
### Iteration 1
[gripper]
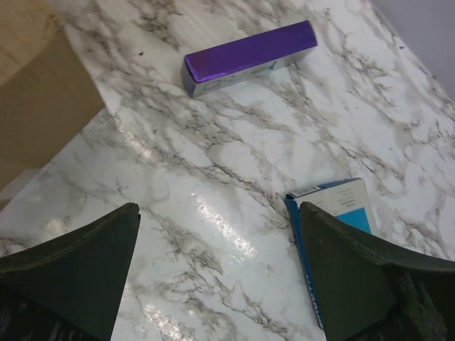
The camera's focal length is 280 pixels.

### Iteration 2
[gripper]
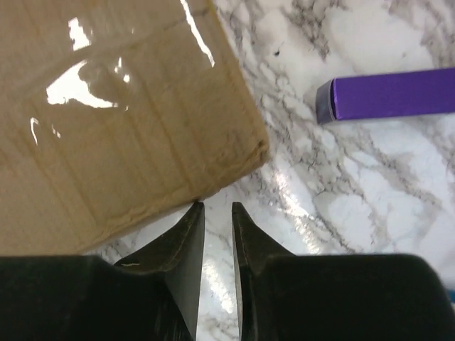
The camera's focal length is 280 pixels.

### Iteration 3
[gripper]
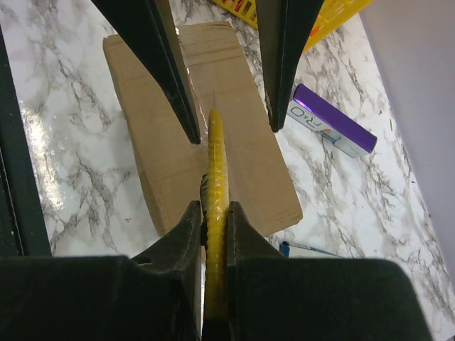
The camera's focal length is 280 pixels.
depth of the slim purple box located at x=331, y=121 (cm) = 51
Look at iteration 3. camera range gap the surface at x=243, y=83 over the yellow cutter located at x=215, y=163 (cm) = 18
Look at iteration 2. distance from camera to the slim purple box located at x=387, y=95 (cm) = 24
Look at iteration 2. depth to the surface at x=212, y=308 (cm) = 32
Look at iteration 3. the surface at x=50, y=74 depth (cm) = 42
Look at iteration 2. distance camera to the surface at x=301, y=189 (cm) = 30
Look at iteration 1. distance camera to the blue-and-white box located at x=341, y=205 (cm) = 39
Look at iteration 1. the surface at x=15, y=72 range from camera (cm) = 17
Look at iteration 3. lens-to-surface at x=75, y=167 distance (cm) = 41
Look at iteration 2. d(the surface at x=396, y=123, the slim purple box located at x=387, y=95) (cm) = 6
